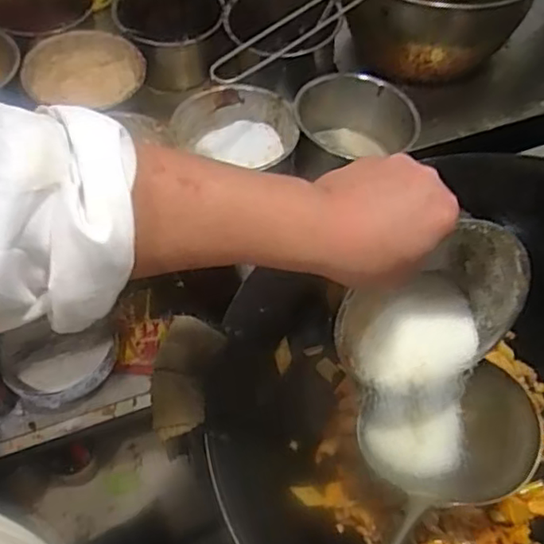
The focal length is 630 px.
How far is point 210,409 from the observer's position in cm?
52.3

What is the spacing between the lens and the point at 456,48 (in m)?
0.874

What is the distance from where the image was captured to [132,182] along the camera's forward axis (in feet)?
1.057

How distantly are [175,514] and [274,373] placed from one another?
35.11 inches

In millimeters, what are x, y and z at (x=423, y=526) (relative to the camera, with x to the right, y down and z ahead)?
(133, 224, 535)

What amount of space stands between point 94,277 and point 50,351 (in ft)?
2.527

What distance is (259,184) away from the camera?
0.355m

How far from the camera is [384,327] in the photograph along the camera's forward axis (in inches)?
20.42

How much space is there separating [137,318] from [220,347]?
489 mm

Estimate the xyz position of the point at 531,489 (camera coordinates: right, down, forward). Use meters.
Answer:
(0.241, 0.203, 0.575)

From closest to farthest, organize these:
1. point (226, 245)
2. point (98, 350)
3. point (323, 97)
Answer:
point (226, 245), point (323, 97), point (98, 350)

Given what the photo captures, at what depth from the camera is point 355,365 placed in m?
0.492

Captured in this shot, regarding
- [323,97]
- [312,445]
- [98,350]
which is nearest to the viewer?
[312,445]

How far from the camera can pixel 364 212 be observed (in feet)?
1.239

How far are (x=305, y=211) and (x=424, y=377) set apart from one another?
22.2cm

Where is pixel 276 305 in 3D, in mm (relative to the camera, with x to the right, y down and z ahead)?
(4, 34, 594)

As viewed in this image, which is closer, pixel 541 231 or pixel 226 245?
pixel 226 245

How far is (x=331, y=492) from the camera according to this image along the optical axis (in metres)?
0.558

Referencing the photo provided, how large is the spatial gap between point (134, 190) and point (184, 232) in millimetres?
34

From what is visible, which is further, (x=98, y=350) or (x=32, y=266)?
(x=98, y=350)

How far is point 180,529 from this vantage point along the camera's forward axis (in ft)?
4.311

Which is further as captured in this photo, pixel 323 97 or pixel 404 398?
pixel 323 97

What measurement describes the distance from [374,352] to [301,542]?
174mm
